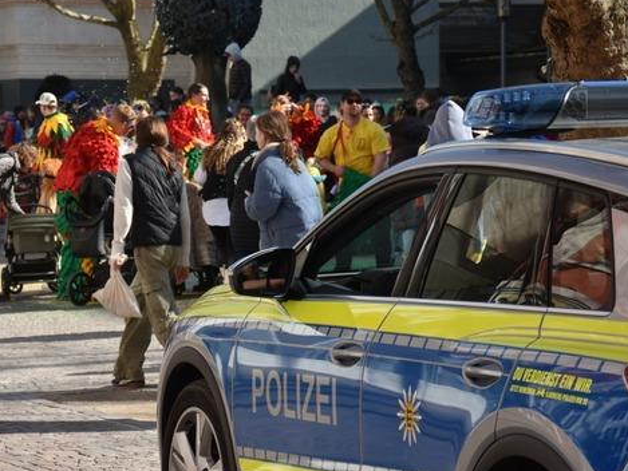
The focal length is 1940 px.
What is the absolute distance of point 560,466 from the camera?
4793 millimetres

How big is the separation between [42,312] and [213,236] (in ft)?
5.71

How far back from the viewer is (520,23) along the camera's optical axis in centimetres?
5379

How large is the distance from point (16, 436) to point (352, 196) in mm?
5018

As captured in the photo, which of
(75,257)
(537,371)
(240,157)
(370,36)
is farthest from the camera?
(370,36)

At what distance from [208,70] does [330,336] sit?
516 inches

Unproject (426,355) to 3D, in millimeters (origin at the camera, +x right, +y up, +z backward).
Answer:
(321, -342, -5534)

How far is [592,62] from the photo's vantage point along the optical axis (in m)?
11.7

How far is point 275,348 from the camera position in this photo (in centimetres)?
656

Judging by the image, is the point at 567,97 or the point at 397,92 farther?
the point at 397,92

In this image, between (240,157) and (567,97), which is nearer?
(567,97)

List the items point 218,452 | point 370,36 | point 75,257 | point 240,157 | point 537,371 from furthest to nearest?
point 370,36 > point 75,257 > point 240,157 > point 218,452 > point 537,371

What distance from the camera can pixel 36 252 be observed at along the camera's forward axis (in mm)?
19075

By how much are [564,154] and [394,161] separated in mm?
12104

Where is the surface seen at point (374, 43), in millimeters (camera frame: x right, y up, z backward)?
(1539, 4906, -49478)

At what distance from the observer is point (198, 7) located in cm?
1749

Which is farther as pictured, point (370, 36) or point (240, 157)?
point (370, 36)

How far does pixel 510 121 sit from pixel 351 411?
1.01 metres

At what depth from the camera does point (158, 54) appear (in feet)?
133

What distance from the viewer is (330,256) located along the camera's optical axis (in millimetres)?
6758

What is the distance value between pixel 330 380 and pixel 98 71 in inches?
1772

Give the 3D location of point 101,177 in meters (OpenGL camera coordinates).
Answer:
(-1.91, 0.52, -17.42)

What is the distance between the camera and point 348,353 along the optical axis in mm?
5990
